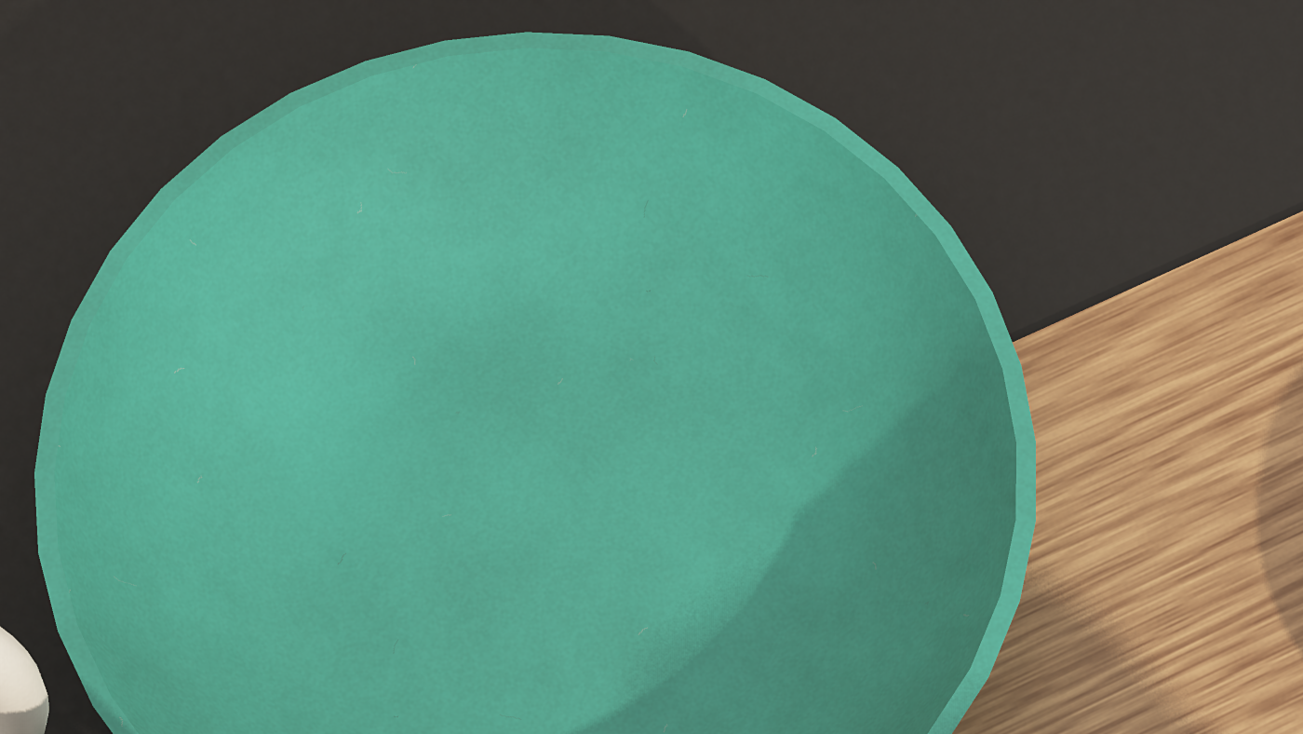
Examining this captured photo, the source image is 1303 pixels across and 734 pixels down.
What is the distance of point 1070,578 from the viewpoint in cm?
57.0

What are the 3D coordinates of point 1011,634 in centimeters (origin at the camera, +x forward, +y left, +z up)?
(56.6, -5.7, -4.2)

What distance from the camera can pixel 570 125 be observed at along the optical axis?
584mm

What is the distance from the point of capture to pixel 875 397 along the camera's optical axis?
0.571 m

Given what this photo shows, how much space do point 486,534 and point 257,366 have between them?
1.82 inches

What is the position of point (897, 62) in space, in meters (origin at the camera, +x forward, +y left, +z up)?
(0.616, -0.042, 0.052)

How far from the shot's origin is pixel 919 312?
0.566 meters

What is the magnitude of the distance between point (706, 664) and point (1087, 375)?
3.23 inches

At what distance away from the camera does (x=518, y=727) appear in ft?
1.819

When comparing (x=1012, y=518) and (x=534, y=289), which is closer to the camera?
(x=1012, y=518)

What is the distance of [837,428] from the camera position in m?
0.573

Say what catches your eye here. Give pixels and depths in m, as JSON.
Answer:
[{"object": "bowl", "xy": [536, 417], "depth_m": 0.579}]

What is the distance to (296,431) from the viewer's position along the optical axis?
576 mm

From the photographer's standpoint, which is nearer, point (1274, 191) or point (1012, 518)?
point (1012, 518)

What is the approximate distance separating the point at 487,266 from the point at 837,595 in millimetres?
81

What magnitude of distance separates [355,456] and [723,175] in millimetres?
75

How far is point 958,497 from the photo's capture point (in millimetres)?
554
